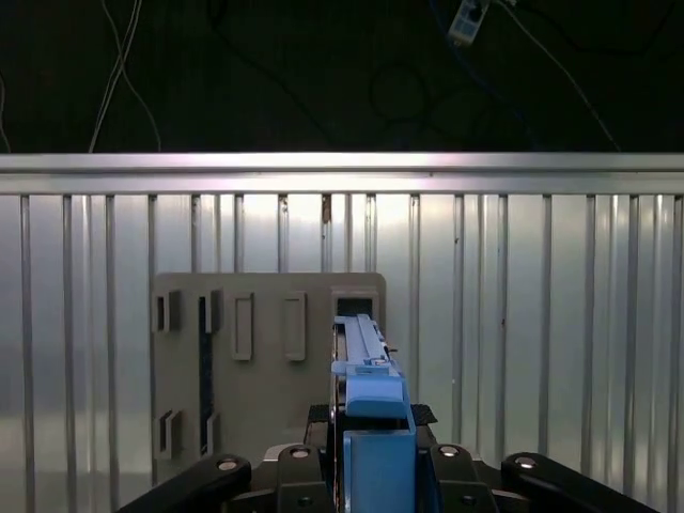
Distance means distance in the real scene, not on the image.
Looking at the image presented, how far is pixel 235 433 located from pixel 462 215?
284 mm

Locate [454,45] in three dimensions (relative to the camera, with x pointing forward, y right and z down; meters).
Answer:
(1.182, 0.324, -0.606)

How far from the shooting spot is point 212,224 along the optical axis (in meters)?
0.385

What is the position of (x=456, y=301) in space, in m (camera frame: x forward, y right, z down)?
(0.385, 0.107, 0.037)

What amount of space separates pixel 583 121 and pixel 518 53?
0.262 metres

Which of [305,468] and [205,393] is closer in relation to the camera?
[305,468]

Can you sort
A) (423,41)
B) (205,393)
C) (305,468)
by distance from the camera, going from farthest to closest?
(423,41), (205,393), (305,468)

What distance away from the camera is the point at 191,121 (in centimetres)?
120.8

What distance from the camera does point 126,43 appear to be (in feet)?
3.974

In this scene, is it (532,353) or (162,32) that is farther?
(162,32)

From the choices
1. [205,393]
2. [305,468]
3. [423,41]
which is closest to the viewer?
[305,468]

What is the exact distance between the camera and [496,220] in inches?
15.02

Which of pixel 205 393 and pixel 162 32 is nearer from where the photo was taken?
pixel 205 393

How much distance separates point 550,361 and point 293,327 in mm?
235

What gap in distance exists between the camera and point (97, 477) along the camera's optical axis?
1.287 ft

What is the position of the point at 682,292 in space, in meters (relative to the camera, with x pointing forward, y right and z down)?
(0.380, 0.311, 0.028)

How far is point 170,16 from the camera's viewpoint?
1.204m

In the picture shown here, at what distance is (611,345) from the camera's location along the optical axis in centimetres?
38.1

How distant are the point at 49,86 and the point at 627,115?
65.36 inches

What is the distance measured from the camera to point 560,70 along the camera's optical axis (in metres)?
1.183

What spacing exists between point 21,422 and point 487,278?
45.1 centimetres

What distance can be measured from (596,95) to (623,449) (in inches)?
44.35

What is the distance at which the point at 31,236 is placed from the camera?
1.266 feet
